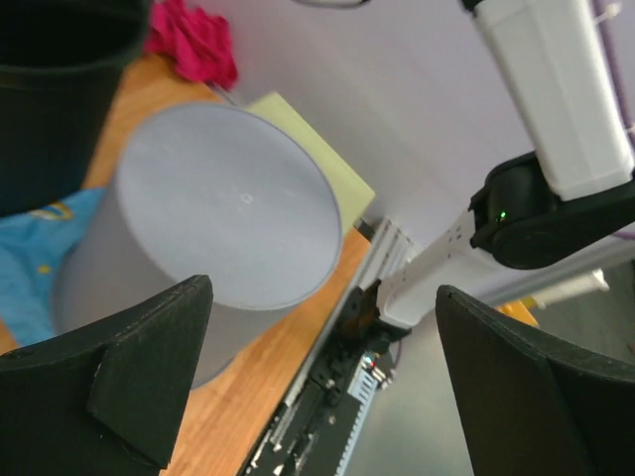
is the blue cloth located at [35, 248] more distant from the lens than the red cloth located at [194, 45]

No

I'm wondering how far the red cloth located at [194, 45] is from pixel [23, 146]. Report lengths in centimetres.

Somewhere around 45.1 centimetres.

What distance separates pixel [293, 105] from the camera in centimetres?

The camera is 78.4 centimetres from pixel [293, 105].

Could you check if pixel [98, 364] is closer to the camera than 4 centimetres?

No

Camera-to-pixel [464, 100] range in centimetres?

I'd say 64.2 centimetres.

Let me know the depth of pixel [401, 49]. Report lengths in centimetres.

About 63.7 centimetres from the camera.

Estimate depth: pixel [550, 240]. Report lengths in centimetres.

32.8 centimetres.

